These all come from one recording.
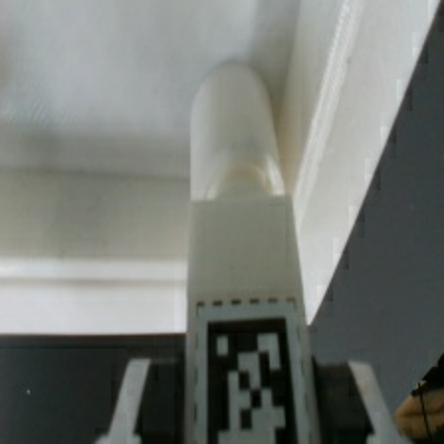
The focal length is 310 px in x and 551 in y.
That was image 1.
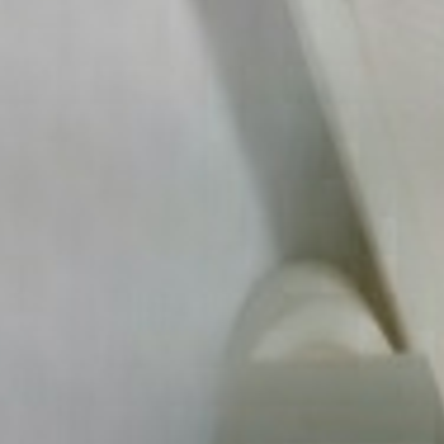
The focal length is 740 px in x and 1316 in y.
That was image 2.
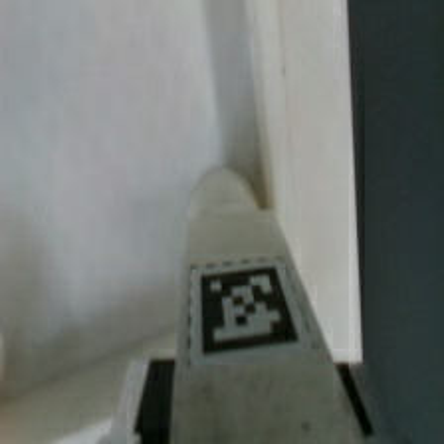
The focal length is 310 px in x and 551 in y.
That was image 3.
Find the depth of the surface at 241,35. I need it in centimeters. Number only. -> 12.1
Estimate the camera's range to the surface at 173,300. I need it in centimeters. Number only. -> 14.0
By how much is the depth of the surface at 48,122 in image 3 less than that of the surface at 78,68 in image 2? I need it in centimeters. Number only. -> 2.1
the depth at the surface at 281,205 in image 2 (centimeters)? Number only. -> 14.3
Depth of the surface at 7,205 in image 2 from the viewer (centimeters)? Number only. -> 14.5
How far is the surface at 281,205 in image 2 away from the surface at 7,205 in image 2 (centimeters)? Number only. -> 5.1
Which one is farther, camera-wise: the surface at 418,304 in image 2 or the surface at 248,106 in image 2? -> surface at 248,106 in image 2
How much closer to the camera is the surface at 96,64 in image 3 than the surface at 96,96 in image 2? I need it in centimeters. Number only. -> 2.4
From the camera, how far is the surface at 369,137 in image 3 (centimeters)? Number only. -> 13.5
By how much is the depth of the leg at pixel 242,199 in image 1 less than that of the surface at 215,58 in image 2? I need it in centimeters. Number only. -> 5.9
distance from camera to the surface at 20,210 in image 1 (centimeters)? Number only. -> 12.2
